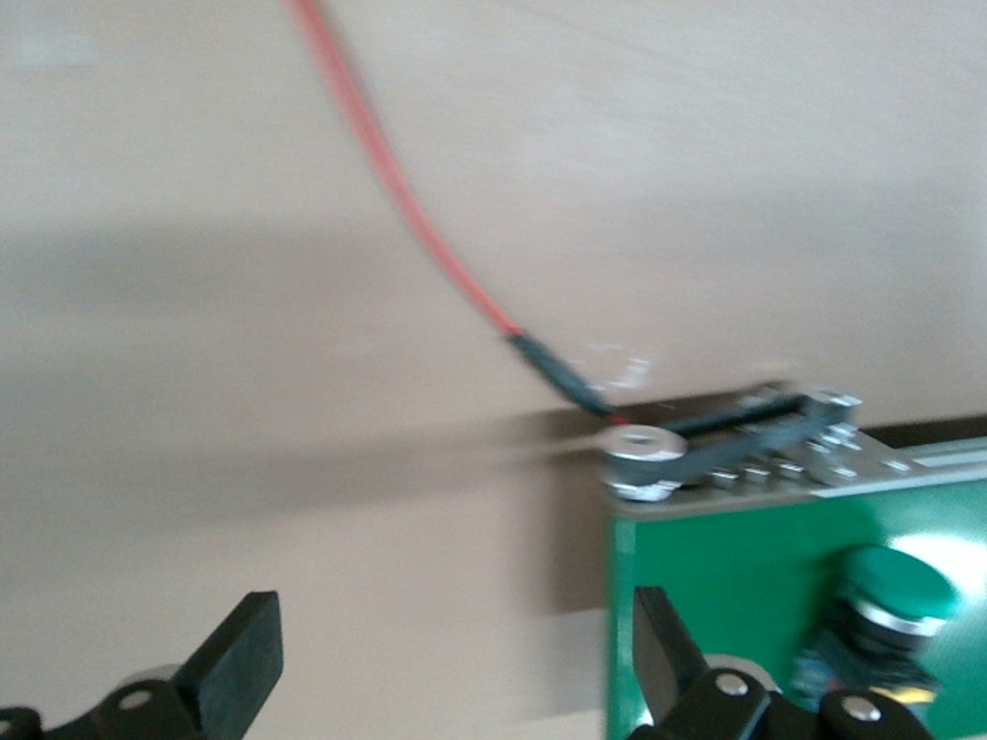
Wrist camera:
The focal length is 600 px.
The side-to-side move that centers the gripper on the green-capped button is 17.2 centimetres right.
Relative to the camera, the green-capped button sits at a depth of 24.3 centimetres.
